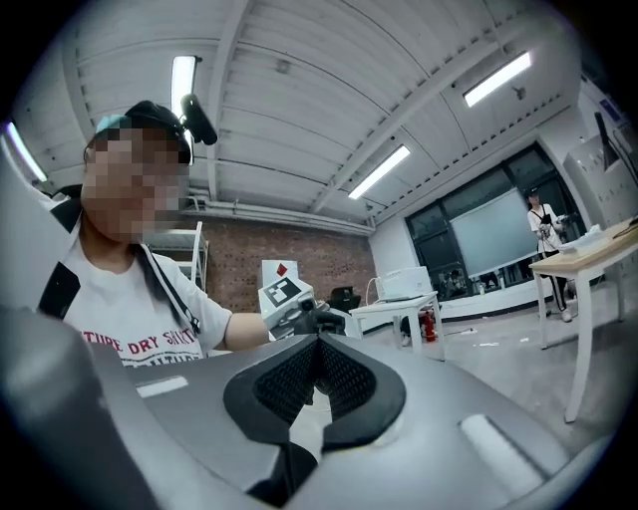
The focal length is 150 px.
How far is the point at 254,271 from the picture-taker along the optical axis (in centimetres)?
257.9

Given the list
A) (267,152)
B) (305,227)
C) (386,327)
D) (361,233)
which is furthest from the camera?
(361,233)

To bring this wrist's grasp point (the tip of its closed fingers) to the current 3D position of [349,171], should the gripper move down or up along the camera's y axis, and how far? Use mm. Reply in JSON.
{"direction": "up", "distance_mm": 1450}

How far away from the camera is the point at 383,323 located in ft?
9.546

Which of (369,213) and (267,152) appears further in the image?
(369,213)

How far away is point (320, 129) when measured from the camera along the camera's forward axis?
5.404ft

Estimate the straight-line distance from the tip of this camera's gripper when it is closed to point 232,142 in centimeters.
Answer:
248.8

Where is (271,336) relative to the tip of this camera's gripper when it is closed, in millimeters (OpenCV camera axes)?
(-66, 67, 105)

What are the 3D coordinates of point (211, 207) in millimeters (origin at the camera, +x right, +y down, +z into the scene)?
(-1920, -906, 2289)

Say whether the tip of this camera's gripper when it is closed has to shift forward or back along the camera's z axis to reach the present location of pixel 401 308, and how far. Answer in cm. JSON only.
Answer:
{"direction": "forward", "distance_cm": 84.3}

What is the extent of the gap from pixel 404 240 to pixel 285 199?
2.905 metres

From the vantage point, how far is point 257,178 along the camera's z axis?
2268 millimetres

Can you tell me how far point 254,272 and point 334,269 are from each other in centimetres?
171.9

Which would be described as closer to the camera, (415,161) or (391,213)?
(415,161)

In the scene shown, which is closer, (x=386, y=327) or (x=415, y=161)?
(x=415, y=161)

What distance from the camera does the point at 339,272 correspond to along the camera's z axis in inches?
135.73

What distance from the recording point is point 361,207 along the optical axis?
11.417 ft

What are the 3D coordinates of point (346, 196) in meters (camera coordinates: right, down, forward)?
(0.573, -1.303, 3.027)

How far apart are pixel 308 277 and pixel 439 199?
11.285ft

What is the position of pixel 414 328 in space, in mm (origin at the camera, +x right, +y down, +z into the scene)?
(629, 465, 852)

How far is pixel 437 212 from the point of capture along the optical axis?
2.860 metres

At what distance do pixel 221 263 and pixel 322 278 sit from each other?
1975 mm

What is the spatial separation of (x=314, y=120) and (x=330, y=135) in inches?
12.96

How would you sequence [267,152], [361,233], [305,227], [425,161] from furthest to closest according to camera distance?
[361,233], [305,227], [425,161], [267,152]

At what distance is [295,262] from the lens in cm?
231.0

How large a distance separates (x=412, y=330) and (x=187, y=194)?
344.8cm

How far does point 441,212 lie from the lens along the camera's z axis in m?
2.782
